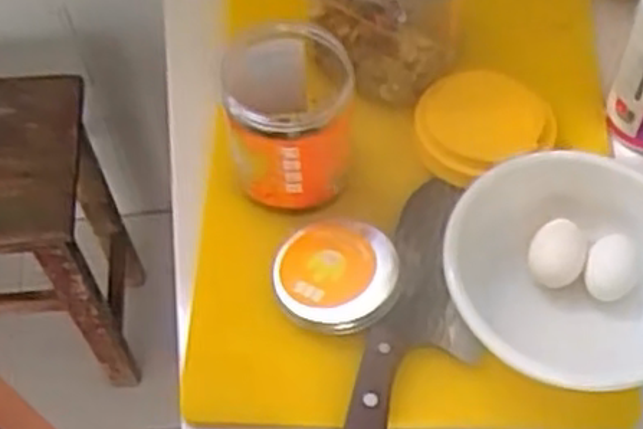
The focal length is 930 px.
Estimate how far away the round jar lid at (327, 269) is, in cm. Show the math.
Edges: (270, 276), (399, 276)
Real size ≈ 9.7 cm
Size in the image = 399 - 270 = 129 px
Depth = focal length * real size / size in the image = 930 * 9.7 / 129 = 69.9 cm
